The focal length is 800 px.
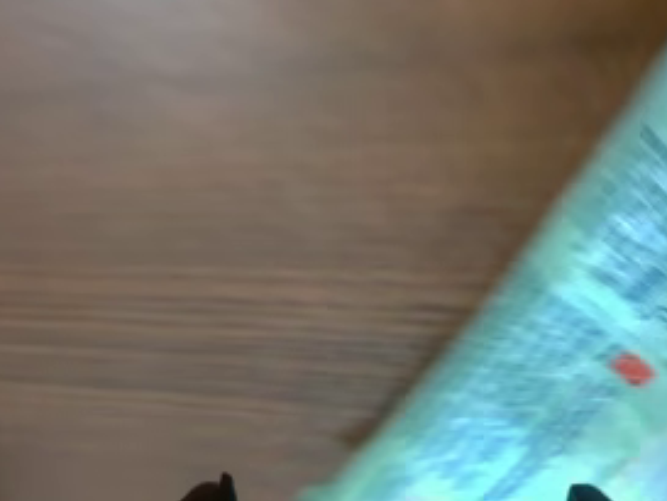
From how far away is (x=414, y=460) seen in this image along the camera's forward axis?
137mm

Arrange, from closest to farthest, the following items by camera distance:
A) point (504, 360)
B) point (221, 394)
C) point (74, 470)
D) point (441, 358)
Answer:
point (504, 360) < point (441, 358) < point (221, 394) < point (74, 470)

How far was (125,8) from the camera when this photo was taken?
0.494ft

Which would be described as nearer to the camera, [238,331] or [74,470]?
[238,331]

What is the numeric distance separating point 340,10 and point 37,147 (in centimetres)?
7.5

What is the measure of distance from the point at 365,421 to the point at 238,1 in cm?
8.7

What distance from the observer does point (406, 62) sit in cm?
13.4

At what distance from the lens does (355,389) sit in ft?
0.540

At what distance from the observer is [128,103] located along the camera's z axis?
0.159m

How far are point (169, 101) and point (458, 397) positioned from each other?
78mm

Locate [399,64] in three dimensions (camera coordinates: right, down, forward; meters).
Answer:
(0.012, -0.032, 0.135)

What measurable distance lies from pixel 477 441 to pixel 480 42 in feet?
0.214

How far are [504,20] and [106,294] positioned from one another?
0.347 ft

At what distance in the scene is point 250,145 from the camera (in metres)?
0.152

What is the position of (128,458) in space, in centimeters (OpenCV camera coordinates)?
(-4.9, 5.0, 19.8)

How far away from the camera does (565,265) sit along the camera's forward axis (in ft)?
0.367

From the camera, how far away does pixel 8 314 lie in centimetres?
19.4

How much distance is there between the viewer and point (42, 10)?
0.518ft

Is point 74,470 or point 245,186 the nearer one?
point 245,186

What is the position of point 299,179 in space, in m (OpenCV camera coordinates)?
(-0.006, -0.013, 0.151)

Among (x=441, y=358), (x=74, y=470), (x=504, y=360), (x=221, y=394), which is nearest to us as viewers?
(x=504, y=360)

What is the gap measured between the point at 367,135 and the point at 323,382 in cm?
5.5

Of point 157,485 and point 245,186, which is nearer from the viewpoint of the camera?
point 245,186
